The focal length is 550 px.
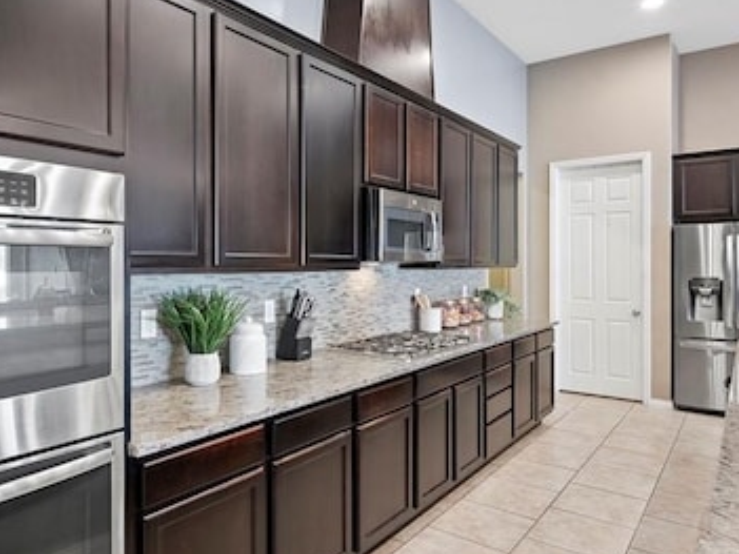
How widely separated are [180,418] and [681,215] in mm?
5220

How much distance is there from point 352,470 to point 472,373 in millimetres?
1297

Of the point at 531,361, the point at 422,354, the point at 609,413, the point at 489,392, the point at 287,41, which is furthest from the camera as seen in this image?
the point at 609,413

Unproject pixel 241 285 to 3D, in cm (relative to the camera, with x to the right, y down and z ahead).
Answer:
(-66, 4, 271)

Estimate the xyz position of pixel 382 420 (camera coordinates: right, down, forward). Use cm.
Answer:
(5, 67, 263)

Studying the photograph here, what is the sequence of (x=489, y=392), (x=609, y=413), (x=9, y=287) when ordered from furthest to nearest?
(x=609, y=413)
(x=489, y=392)
(x=9, y=287)

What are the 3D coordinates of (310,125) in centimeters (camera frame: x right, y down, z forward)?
(-30, -74, 262)

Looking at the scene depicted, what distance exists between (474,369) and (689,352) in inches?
114

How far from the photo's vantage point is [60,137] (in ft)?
4.47

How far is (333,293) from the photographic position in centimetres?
343

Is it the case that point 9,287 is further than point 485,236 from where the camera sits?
No

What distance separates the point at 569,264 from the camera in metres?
6.03

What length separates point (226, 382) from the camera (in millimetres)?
2297

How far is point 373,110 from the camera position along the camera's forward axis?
3093mm

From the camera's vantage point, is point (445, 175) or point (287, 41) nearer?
point (287, 41)

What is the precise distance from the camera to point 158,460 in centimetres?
161

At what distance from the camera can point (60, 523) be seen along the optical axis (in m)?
1.39

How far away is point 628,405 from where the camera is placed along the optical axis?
5.63 meters

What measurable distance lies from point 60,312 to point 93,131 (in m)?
0.50

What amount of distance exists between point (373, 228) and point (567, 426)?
2.96 metres

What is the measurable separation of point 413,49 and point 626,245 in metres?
3.31

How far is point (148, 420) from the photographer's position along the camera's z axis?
1763 mm

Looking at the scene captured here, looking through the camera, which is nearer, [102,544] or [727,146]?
[102,544]
